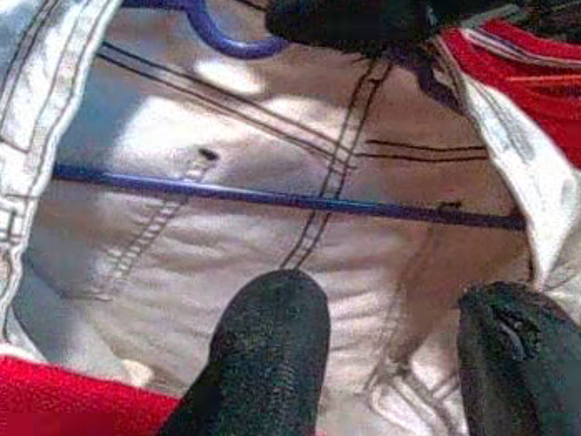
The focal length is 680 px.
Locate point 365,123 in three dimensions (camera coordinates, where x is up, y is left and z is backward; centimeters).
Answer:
(3.4, -2.7, -24.7)

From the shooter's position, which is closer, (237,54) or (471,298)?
(471,298)

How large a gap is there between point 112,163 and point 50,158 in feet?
0.20

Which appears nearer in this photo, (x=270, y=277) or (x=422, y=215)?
(x=270, y=277)

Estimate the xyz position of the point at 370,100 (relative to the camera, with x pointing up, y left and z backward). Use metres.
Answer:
(0.042, -0.029, -0.242)

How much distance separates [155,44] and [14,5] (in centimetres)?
4.9

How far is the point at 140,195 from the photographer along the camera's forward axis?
0.26 metres

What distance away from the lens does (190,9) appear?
8.64 inches

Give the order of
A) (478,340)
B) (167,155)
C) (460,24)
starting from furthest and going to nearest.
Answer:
(167,155) > (460,24) > (478,340)

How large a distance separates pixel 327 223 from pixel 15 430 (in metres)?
0.16

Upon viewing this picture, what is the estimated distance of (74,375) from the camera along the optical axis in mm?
126

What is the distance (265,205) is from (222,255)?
2.7 centimetres

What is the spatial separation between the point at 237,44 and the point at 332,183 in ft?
0.21

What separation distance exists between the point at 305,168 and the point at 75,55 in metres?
0.09

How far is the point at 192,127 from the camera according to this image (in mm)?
251

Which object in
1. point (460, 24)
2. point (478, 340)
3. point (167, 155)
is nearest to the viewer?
point (478, 340)

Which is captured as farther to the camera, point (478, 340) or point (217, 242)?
point (217, 242)

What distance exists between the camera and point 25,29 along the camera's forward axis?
0.20 m

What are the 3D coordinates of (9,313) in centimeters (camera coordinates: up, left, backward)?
(-3.0, 8.8, -21.6)

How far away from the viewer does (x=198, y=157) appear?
0.25 metres

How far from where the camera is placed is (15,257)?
0.20m

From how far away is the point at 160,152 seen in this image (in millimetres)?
253

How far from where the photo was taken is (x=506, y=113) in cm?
21.3
